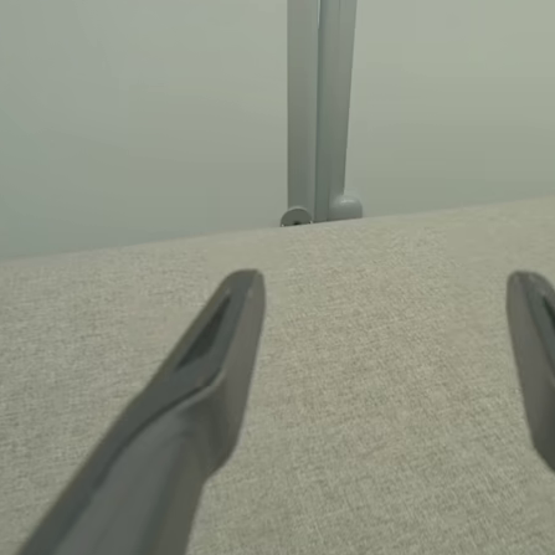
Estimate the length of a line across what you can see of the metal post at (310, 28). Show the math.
Actual size ≈ 6.5 cm
Endpoints: (287, 28), (354, 28)
Size in the image = 354 − 287 = 67 px
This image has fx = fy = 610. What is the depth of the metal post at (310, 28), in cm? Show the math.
Distance = focal length × actual size / size in the image = 610 × 6.5 / 67 = 59.2 cm
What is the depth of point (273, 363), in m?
0.25
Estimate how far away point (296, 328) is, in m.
0.27
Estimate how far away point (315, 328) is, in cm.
27.5
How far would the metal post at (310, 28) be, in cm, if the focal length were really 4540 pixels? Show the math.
Distance = focal length × actual size / size in the image = 4540 × 6.5 / 67 = 440.4 cm
